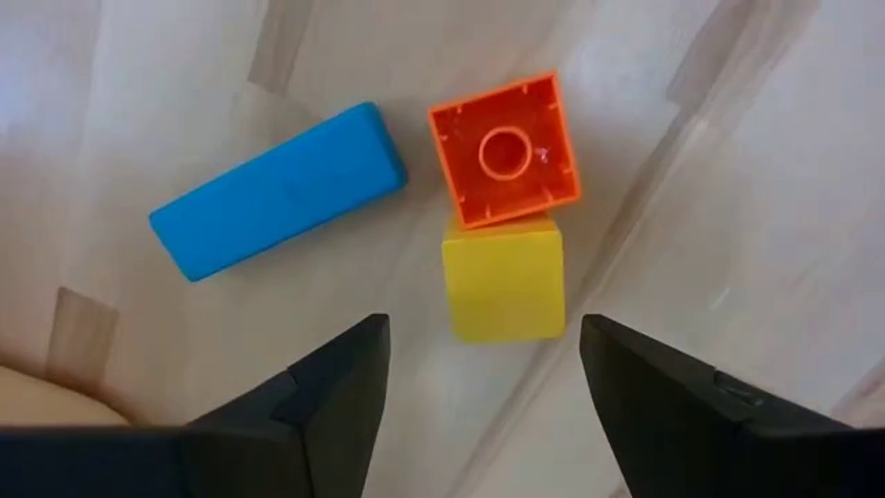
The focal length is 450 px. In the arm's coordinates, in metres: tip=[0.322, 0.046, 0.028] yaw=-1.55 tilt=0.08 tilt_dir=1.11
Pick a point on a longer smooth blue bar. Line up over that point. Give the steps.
Longer smooth blue bar: at (333, 168)
Going straight down, the gripper lands at: (487, 317)
Offset right in the picture ≈ -0.042 m
Offset up in the picture ≈ 0.036 m
Picture right, in the arm's axes = (cos(yaw), sin(yaw)) = (cos(-1.55), sin(-1.55)) = (0.021, -1.000)
Picture up, in the arm's axes = (-sin(yaw), cos(yaw)) = (1.000, 0.021)
Move = offset right × picture right + offset up × picture up = -0.042 × (0.021, -1.000) + 0.036 × (1.000, 0.021) = (0.035, 0.043) m
Target = tip + move = (0.322, 0.046) + (0.035, 0.043) = (0.357, 0.089) m
Length of the move = √(0.035² + 0.043²) = 0.055 m
Lined up before the move (within 0.02 m)? 0.055 ≥ 0.02, so no
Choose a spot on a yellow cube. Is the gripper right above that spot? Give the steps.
Yellow cube: at (502, 257)
Going straight down, the gripper lands at: (487, 317)
Offset right in the picture ≈ 0.003 m
Offset up in the picture ≈ 0.016 m
Picture right, in the arm's axes = (cos(yaw), sin(yaw)) = (cos(-1.55), sin(-1.55)) = (0.021, -1.000)
Picture up, in the arm's axes = (-sin(yaw), cos(yaw)) = (1.000, 0.021)
Move = offset right × picture right + offset up × picture up = 0.003 × (0.021, -1.000) + 0.016 × (1.000, 0.021) = (0.016, -0.003) m
Target = tip + move = (0.322, 0.046) + (0.016, -0.003) = (0.338, 0.043) m
Length of the move = √(0.016² + (-0.003)²) = 0.016 m
Lined up (within 0.02 m)? 0.016 < 0.02, so yes
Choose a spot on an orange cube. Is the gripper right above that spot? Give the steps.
Orange cube: at (499, 129)
Going straight down, the gripper lands at: (487, 317)
Offset right in the picture ≈ 0.002 m
Offset up in the picture ≈ 0.047 m
Picture right, in the arm's axes = (cos(yaw), sin(yaw)) = (cos(-1.55), sin(-1.55)) = (0.021, -1.000)
Picture up, in the arm's axes = (-sin(yaw), cos(yaw)) = (1.000, 0.021)
Move = offset right × picture right + offset up × picture up = 0.002 × (0.021, -1.000) + 0.047 × (1.000, 0.021) = (0.047, -0.001) m
Target = tip + move = (0.322, 0.046) + (0.047, -0.001) = (0.369, 0.045) m
Length of the move = √(0.047² + (-0.001)²) = 0.047 m
Lined up (within 0.02 m)? 0.047 ≥ 0.02, so no
